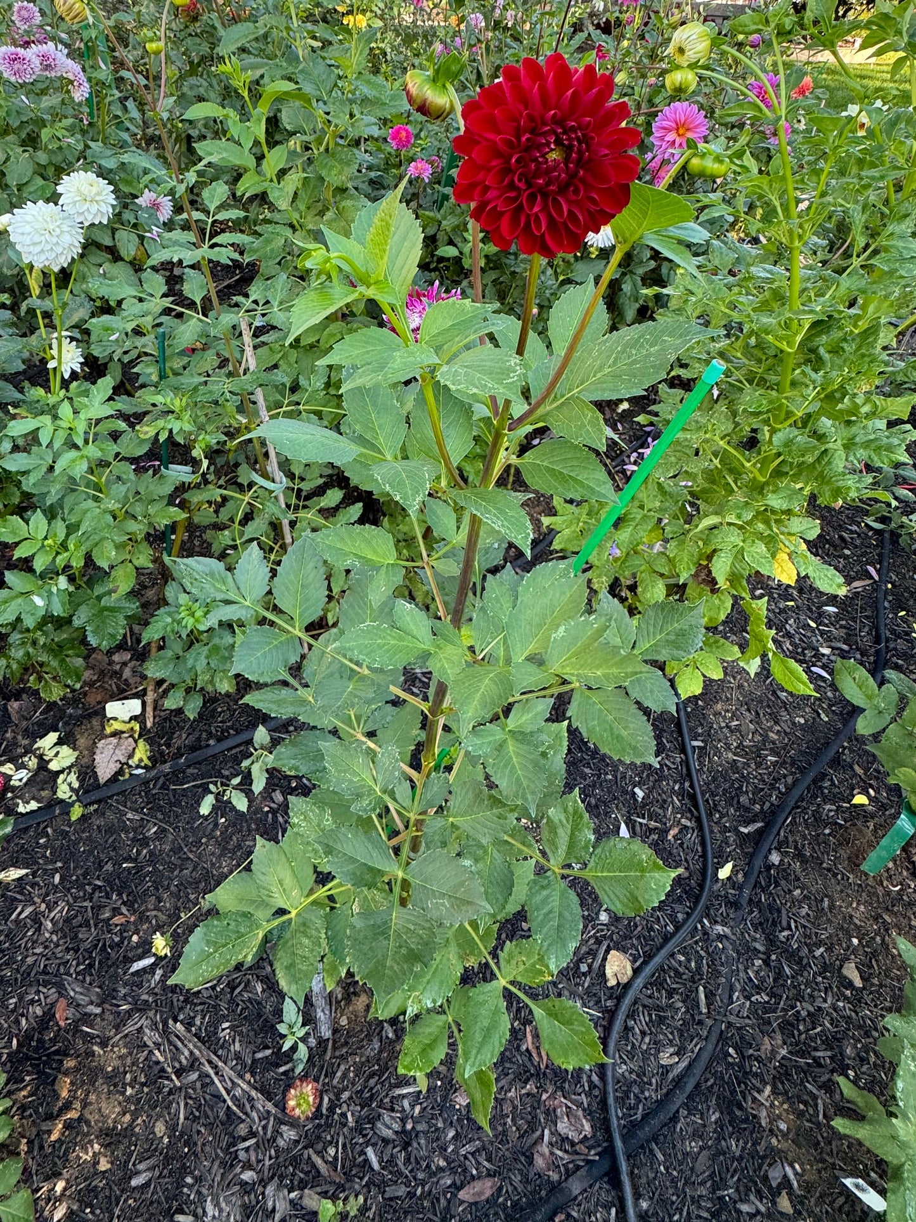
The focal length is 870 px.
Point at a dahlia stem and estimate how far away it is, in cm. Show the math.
Pixel: (572, 344)
Endpoints: (513, 432), (631, 243)
Apparent size = √((631 - 513)² + (432 - 243)²) = 223 px
Actual size ≈ 13.7 cm
Depth = focal length · actual size / apparent size = 870 · 13.7 / 223 = 53.4 cm
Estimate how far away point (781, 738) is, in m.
1.435
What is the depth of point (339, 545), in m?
0.680
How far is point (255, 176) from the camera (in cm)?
110.4
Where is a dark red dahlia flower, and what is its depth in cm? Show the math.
Pixel: (546, 156)
Endpoints: (522, 252), (568, 64)
Apparent size = √((568 - 522)² + (252 - 64)²) = 194 px
Actual size ≈ 10.5 cm
Depth = focal length · actual size / apparent size = 870 · 10.5 / 194 = 47.1 cm
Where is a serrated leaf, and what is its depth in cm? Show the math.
Pixel: (308, 441)
Endpoints: (255, 429), (358, 452)
Apparent size = √((358 - 255)² + (452 - 429)²) = 106 px
Actual size ≈ 7.8 cm
Depth = focal length · actual size / apparent size = 870 · 7.8 / 106 = 64.0 cm
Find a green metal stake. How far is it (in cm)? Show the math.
Pixel: (166, 437)
Endpoints: (159, 330), (168, 555)
Apparent size = √((168 - 159)² + (555 - 330)²) = 225 px
Actual size ≈ 32.0 cm
Depth = focal length · actual size / apparent size = 870 · 32.0 / 225 = 123.7 cm
